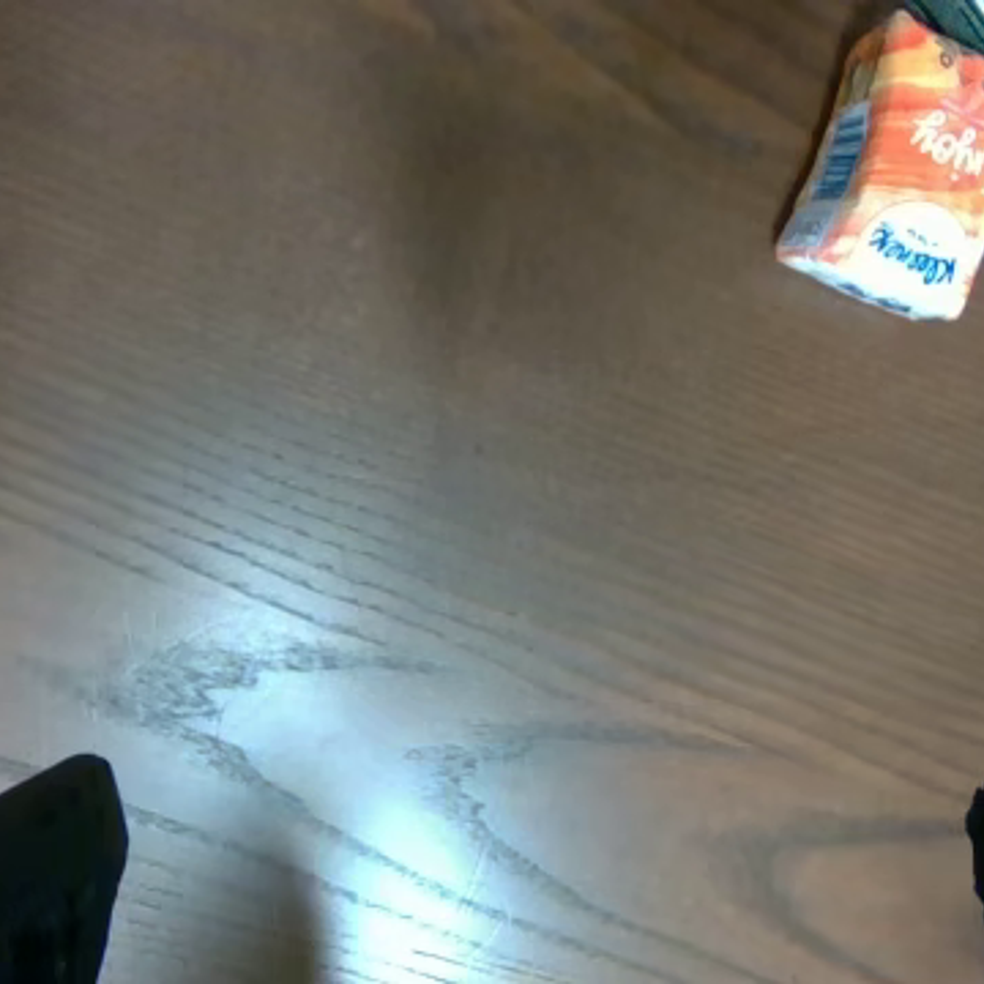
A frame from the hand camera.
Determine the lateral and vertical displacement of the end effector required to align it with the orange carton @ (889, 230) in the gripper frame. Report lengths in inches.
4.0 inches to the right and 1.1 inches up.
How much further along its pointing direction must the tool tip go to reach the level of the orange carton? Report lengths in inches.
Approx. 7.4 inches.
